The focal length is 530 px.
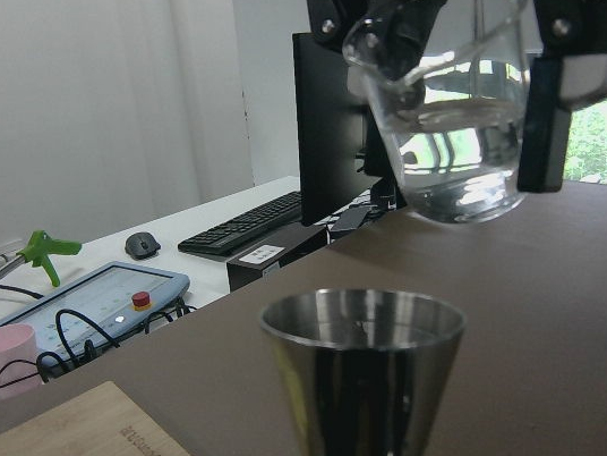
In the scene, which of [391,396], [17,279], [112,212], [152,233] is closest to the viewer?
[391,396]

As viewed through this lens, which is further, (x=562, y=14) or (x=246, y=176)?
(x=246, y=176)

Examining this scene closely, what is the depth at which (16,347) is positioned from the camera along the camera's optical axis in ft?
2.357

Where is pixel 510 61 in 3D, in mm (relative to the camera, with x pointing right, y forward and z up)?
(64, 161, 51)

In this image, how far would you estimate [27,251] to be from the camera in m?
1.009

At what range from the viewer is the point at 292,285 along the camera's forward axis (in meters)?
0.777

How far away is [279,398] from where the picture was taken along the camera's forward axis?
53.3 cm

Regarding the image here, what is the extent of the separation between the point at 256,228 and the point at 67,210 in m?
1.648

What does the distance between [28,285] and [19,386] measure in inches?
16.35

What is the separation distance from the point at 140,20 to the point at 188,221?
1.378 m

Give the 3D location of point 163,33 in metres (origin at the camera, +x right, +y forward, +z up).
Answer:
(-0.626, 2.369, 0.871)

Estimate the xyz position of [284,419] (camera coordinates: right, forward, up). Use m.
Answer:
(-0.018, 0.506, -0.183)

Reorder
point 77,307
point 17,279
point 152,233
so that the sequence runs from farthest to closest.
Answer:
point 152,233, point 17,279, point 77,307

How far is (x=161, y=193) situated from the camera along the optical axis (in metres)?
2.775

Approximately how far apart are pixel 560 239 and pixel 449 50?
0.793 m

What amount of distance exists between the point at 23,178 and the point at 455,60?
8.382 feet

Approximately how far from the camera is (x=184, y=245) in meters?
1.201

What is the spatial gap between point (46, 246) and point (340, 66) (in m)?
0.667

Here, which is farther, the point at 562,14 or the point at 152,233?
the point at 152,233

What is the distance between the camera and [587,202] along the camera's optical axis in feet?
3.319

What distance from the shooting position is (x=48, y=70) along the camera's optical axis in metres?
2.355

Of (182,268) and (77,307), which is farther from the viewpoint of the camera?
(182,268)

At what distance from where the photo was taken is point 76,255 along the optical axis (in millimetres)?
1233
